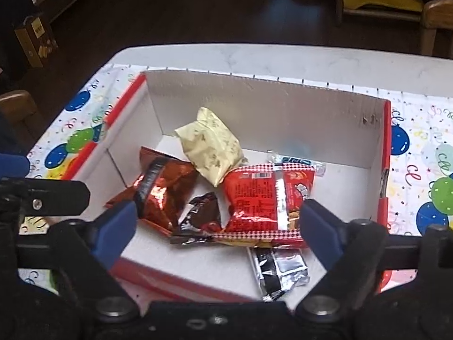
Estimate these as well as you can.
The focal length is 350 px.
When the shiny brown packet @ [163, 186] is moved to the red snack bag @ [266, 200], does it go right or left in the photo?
right

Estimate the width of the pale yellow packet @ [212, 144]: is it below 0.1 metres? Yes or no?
yes

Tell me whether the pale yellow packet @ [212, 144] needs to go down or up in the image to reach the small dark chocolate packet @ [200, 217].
down

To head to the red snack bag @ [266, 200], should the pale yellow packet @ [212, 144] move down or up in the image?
down

